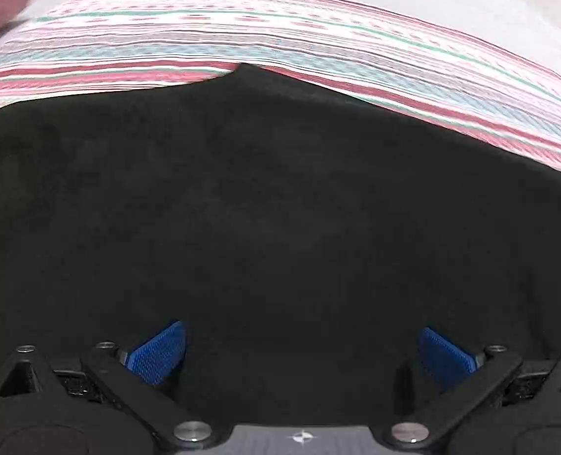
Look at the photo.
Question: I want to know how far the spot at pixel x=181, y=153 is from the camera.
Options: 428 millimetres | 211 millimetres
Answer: 211 millimetres

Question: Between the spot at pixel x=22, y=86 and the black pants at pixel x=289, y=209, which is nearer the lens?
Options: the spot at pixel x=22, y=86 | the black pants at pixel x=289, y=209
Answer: the black pants at pixel x=289, y=209

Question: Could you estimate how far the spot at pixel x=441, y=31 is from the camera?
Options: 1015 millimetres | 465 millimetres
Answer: 465 millimetres

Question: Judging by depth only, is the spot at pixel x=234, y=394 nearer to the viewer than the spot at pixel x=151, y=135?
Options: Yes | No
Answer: Yes

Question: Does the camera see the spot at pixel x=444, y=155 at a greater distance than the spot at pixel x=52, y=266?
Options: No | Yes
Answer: Yes

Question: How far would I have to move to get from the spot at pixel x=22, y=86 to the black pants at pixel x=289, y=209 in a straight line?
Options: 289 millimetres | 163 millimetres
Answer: 289 millimetres

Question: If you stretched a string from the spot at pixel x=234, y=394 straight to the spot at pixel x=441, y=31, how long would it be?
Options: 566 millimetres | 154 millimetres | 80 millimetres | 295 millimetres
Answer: 566 millimetres

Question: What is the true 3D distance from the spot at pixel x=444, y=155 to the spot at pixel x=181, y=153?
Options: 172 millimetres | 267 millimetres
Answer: 172 millimetres

